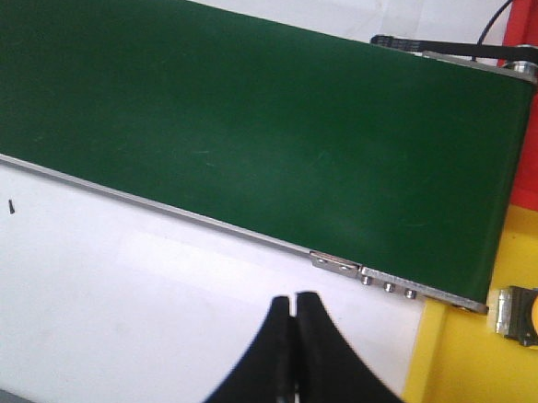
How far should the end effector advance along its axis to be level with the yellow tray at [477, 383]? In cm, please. about 15.4 centimeters
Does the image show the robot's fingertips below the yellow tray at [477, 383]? no
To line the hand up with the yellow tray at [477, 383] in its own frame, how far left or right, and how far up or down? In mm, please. right by 127 millimeters; down by 156 millimeters
